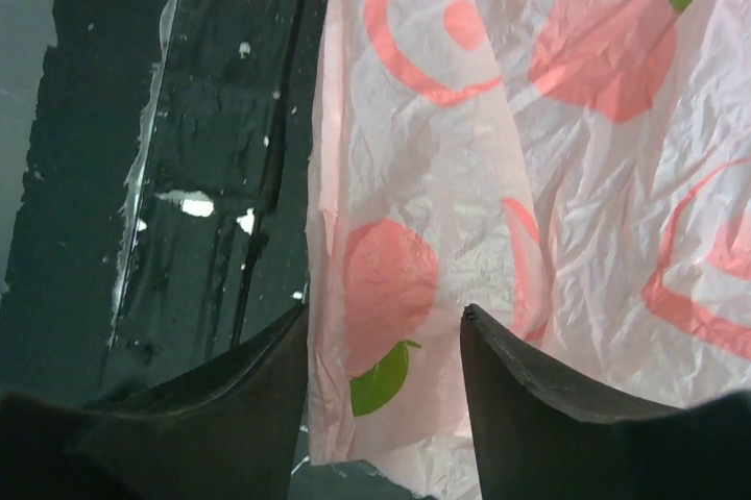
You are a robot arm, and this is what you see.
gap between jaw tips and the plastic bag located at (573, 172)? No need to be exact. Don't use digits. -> ten centimetres
